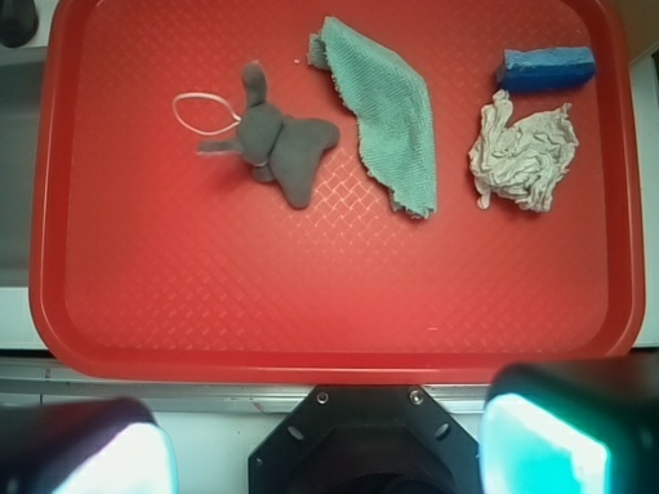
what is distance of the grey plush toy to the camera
27.2 cm
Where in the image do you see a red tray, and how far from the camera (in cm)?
(172, 308), 29.3 cm
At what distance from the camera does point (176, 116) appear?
30.9 cm
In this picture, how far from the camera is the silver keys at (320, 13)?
no silver keys in view
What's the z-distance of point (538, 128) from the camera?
29.7 cm
